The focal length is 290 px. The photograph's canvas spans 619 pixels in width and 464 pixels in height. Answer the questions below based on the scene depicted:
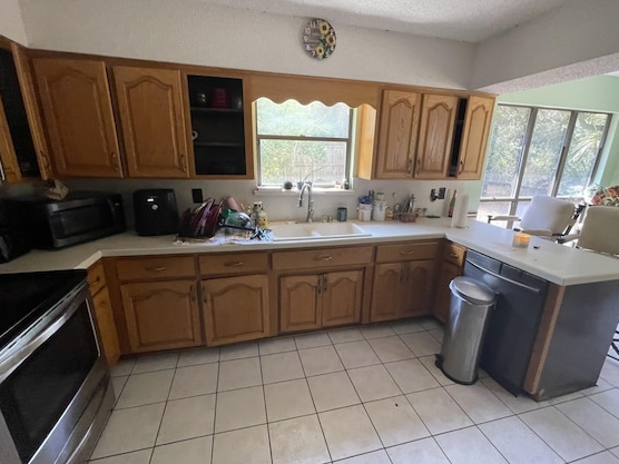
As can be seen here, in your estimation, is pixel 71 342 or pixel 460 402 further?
pixel 460 402

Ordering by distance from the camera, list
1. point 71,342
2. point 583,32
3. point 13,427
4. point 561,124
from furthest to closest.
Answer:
point 561,124 > point 583,32 > point 71,342 > point 13,427

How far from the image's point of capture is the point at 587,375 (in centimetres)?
189

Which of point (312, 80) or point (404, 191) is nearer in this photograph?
point (312, 80)

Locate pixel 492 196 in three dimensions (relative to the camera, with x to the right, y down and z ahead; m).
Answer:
(2.39, -0.46, 3.71)

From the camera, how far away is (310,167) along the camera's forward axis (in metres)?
2.74

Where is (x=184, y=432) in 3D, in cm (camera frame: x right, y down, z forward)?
(-70, 113, 163)

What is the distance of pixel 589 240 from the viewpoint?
2.67 m

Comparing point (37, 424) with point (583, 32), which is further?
point (583, 32)

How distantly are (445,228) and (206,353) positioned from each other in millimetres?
2274

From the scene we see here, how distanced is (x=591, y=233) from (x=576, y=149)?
1.94 m

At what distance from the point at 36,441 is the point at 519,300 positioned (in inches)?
97.9

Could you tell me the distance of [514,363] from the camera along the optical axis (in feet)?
6.07

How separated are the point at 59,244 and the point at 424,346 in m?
2.69

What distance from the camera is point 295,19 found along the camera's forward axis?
2203mm

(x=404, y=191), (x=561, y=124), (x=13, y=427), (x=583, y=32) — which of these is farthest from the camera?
(x=561, y=124)

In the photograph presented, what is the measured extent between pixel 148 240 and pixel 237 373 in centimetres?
114

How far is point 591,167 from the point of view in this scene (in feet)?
13.3

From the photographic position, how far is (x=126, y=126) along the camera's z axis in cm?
202

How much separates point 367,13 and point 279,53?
2.29 feet

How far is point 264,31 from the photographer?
216cm

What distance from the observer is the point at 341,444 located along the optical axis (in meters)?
1.56

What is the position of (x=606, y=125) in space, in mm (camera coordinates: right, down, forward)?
(4088, -1466, 3901)
